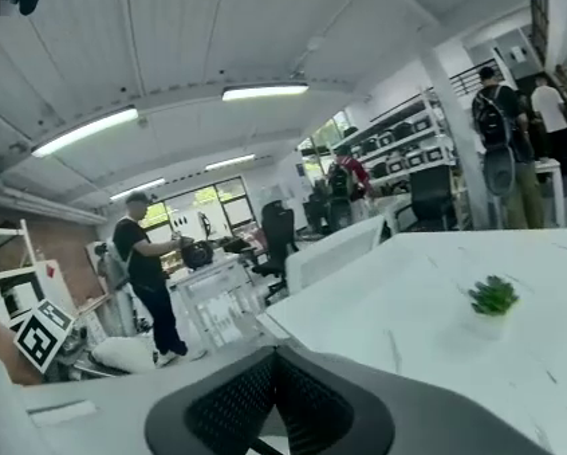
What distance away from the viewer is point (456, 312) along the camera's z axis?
0.918 feet

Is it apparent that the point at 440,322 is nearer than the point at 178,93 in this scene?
Yes

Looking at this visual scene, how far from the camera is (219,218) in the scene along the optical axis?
5.18 m

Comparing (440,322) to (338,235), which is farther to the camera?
(338,235)

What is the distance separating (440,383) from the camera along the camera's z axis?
0.17 meters

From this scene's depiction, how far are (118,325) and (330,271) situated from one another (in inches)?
164.93

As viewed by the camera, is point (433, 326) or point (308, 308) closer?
point (433, 326)

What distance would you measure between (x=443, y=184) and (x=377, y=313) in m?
2.06

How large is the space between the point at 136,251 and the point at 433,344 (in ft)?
6.10

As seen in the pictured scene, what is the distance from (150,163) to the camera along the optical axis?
363.1cm

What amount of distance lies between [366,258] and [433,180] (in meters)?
1.81

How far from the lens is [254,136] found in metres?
4.56

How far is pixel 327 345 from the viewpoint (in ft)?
1.09

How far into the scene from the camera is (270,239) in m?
2.17

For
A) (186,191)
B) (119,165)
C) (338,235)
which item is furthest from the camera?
(186,191)

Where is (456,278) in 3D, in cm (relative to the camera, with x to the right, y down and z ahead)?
(39.1, 10.6, 37.0)

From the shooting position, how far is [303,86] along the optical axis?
2.55 metres

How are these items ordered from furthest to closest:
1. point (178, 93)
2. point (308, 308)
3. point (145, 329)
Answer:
1. point (145, 329)
2. point (178, 93)
3. point (308, 308)

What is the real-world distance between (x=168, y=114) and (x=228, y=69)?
1.11m

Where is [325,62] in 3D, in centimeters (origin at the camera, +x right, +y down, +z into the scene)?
(61.9, -246.6, 260.5)

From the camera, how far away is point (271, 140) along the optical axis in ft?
15.45

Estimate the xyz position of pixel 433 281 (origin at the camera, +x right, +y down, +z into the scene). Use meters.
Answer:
(0.353, 0.118, 0.405)

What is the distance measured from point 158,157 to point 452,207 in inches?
189.66
